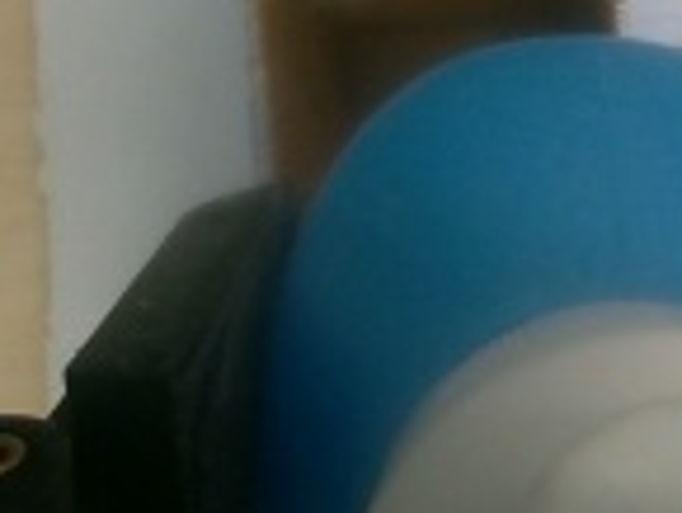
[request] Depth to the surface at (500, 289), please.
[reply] Its depth is about 79 millimeters.
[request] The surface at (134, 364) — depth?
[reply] Approximately 78 millimeters.
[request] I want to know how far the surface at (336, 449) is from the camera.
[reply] I'd estimate 84 millimeters.
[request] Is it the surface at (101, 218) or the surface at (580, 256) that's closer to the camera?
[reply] The surface at (580, 256) is closer.
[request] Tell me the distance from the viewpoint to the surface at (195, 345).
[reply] I'd estimate 81 millimeters.
